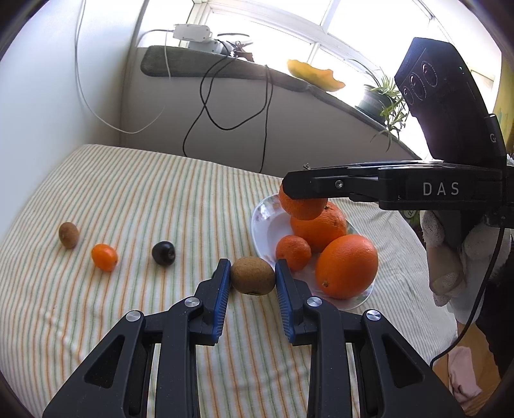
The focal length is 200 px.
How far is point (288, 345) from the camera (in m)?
0.151
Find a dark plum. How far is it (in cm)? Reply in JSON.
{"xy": [163, 252], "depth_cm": 17.0}
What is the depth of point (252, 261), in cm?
11.4
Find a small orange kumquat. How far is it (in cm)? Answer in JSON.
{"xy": [103, 256], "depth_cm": 13.7}
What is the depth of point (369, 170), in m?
0.082
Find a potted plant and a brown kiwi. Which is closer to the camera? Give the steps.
Potted plant: at (382, 93), depth ≈ 40.6 cm
Brown kiwi: at (252, 275), depth ≈ 10.7 cm
Depths: 10.7 < 40.6
Answer: brown kiwi
